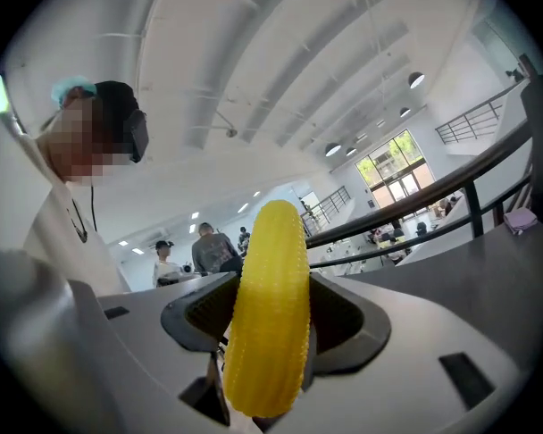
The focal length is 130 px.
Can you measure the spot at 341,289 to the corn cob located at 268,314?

around 4.4 cm

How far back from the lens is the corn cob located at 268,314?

around 7.0 cm

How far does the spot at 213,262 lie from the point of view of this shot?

around 124.3 cm

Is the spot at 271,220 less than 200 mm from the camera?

yes

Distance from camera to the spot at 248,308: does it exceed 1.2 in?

yes

